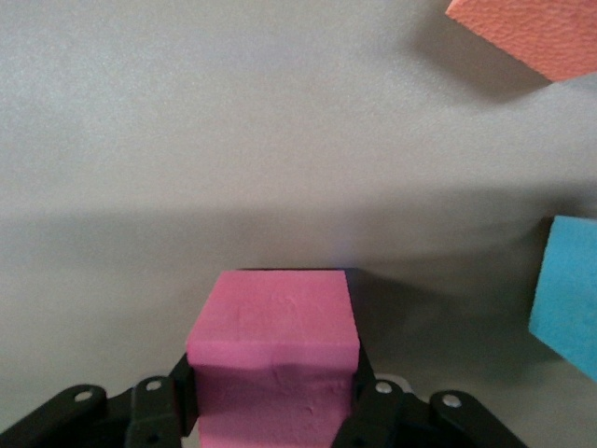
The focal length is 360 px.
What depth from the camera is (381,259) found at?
0.179 metres

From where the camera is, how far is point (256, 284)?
0.158 meters

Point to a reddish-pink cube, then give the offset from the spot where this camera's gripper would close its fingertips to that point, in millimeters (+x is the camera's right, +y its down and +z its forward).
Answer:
(275, 359), offset (2, -19, -45)

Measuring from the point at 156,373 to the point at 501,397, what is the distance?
18.9cm

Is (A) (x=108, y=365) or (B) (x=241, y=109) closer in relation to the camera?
(B) (x=241, y=109)

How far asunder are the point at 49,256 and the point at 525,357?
0.835ft

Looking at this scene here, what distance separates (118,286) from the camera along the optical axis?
188 millimetres

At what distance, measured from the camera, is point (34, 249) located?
0.186 metres

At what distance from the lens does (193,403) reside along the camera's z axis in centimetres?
12.9

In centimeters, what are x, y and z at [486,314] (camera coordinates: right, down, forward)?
(9.5, 4.4, 18.4)

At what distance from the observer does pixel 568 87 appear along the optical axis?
16.0 cm

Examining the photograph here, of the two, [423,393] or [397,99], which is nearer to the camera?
[397,99]

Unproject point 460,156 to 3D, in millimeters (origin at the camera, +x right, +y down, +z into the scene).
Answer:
(74, -33, 168)

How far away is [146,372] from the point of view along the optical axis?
19.9 centimetres

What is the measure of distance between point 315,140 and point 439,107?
0.191 feet

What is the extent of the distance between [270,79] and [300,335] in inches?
4.43

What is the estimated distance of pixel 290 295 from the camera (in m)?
0.147
